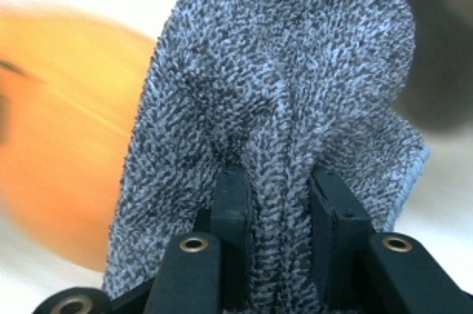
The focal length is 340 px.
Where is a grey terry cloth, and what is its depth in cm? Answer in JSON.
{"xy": [275, 80], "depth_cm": 9.0}
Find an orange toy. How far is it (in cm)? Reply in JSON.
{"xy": [59, 62], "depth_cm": 13.6}
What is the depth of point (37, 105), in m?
0.136
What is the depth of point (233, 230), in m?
0.073
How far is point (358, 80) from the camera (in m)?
0.097
